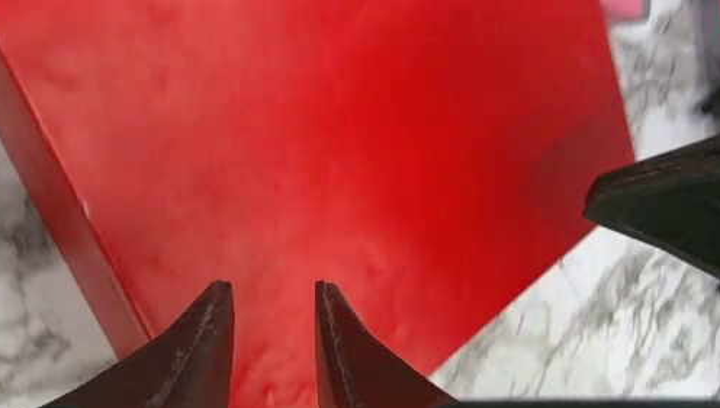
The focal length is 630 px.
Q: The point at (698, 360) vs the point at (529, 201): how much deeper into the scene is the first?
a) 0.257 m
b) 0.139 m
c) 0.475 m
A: a
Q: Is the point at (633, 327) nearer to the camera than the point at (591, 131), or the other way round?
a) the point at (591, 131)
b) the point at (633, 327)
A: a
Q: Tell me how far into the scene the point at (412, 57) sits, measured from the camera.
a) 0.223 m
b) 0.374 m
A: a
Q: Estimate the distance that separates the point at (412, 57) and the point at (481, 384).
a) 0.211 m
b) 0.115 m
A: a
